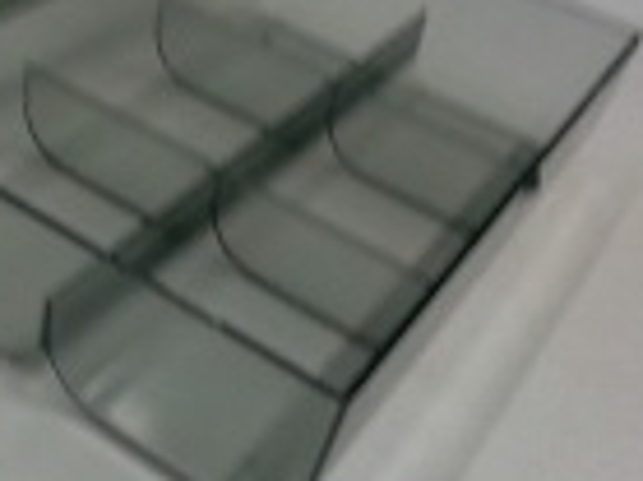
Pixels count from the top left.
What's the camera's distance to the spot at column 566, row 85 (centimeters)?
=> 31.2
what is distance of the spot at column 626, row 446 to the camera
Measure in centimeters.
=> 23.8
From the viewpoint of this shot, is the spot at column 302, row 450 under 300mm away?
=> Yep
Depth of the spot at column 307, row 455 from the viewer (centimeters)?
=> 17.3
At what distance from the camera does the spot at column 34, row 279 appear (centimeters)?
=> 18.8
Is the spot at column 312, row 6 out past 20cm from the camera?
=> Yep
